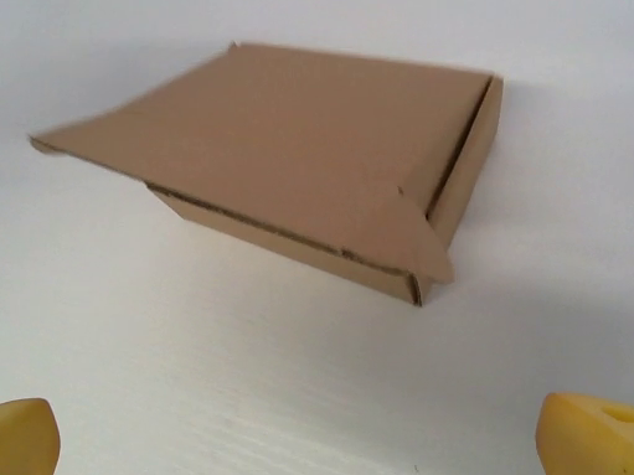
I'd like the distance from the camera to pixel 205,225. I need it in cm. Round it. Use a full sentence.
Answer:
From where the picture was taken, pixel 205,225 is about 28 centimetres away.
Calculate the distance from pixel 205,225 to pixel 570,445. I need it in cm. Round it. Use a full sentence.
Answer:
Pixel 205,225 and pixel 570,445 sit about 22 centimetres from each other.
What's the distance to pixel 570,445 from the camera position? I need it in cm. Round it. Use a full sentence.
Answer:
The z-distance from the camera to pixel 570,445 is 9 centimetres.
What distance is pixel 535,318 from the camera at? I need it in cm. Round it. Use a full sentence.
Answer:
Along the camera's viewing axis, pixel 535,318 is 21 centimetres out.
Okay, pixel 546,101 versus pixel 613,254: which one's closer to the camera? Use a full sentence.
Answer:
Of pixel 546,101 and pixel 613,254, the one in front from the camera's view is pixel 613,254.
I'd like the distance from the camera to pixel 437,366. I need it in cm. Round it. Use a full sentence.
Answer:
Relative to the camera, pixel 437,366 sits at a depth of 21 centimetres.
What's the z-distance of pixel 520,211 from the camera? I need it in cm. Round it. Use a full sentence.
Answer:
From the viewpoint of this photo, pixel 520,211 is 23 centimetres away.
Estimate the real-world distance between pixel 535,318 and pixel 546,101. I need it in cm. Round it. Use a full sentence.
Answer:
As the crow flies, pixel 535,318 to pixel 546,101 is 12 centimetres.
